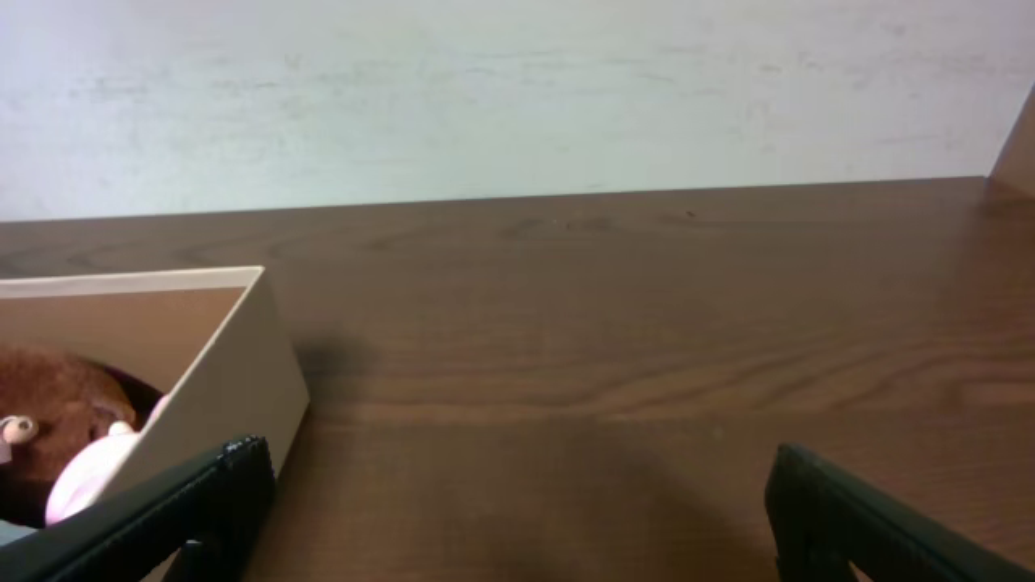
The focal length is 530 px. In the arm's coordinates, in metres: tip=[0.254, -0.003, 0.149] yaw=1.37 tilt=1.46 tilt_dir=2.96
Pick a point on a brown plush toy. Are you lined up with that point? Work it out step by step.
Brown plush toy: pixel (62, 396)
Where the gripper would land if lowered vertically: below the image
Error right in the image ≈ -0.235 m
Error up in the image ≈ 0.129 m
Image right, in the arm's axes = (cos(yaw), sin(yaw)) = (cos(1.37), sin(1.37)) = (0.199, 0.980)
Image up, in the arm's axes = (-sin(yaw), cos(yaw)) = (-0.980, 0.199)
Move = error right × image right + error up × image up = -0.235 × (0.199, 0.980) + 0.129 × (-0.980, 0.199) = (-0.173, -0.205) m
Goal = tip + move = (0.254, -0.003) + (-0.173, -0.205) = (0.081, -0.208) m
Distance to move = √((-0.173)² + (-0.205)²) = 0.268 m
Lined up (within 0.02 m)? 0.268 ≥ 0.02, so no
